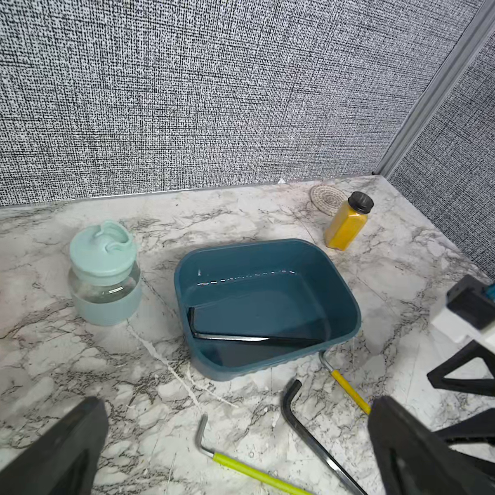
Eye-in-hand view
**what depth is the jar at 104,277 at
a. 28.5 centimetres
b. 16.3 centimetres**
a

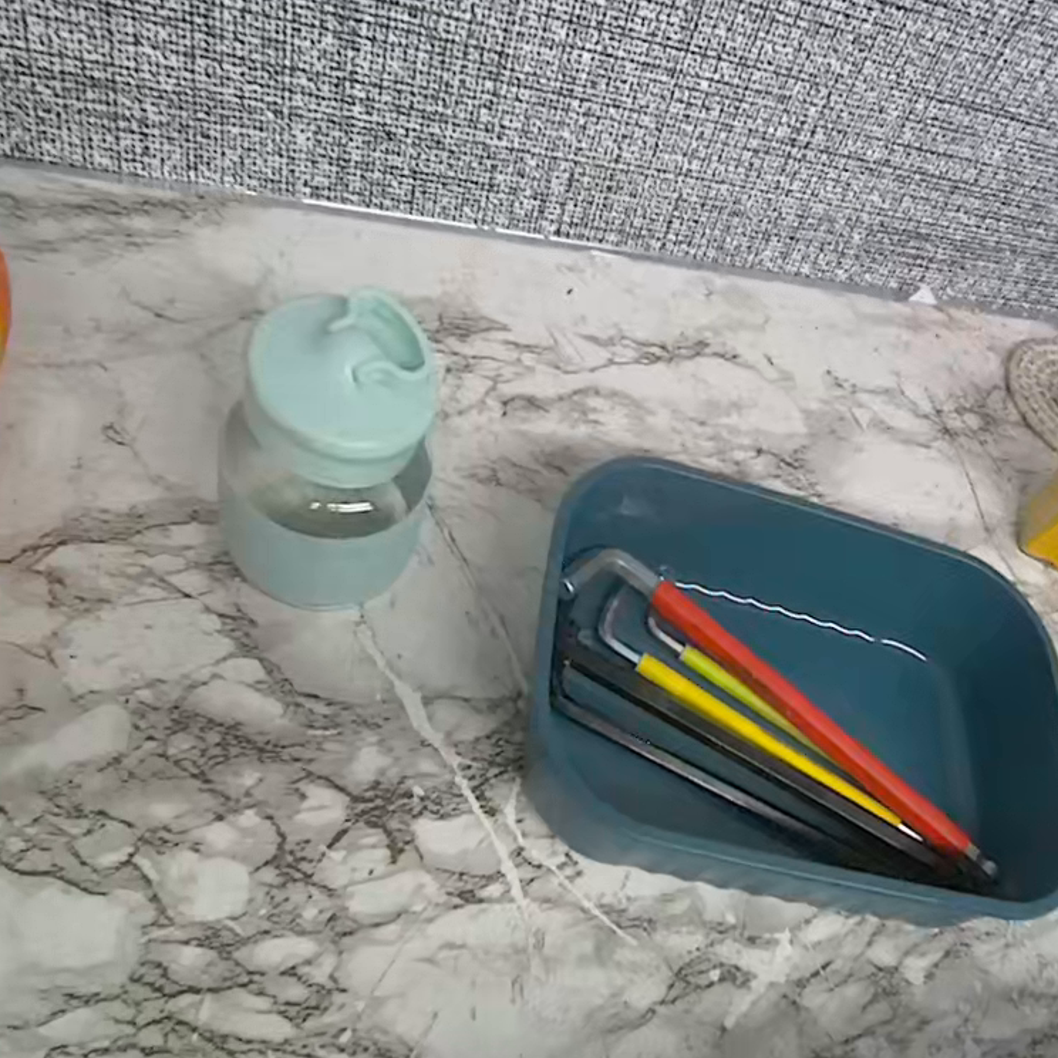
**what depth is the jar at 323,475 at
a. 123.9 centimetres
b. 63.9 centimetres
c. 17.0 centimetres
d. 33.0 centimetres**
d

